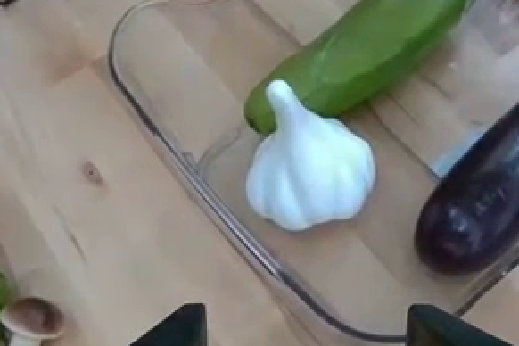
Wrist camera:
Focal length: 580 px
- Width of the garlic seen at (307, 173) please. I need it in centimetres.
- 5.7 cm
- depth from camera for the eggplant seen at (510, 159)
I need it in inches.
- 10.4 in
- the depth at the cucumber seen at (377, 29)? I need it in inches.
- 11.4 in
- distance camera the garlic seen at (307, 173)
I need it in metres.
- 0.257 m
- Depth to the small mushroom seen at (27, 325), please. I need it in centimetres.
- 26.8 cm
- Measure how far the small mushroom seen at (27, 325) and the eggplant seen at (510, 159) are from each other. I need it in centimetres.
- 23.6 cm
